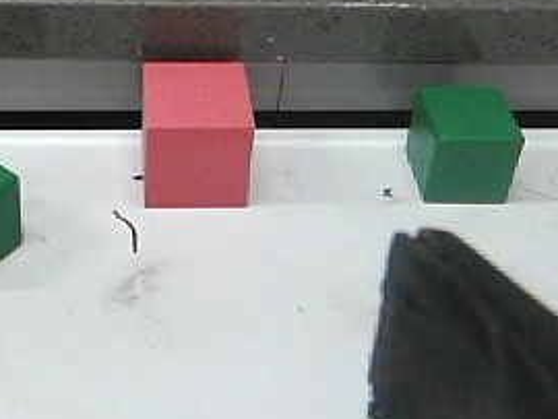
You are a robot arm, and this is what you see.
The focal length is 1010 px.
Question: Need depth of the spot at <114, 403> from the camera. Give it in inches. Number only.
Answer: 18.9

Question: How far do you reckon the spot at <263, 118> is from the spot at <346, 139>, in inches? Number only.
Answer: 2.1

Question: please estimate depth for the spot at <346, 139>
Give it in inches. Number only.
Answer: 25.2

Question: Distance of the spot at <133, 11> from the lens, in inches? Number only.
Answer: 22.2

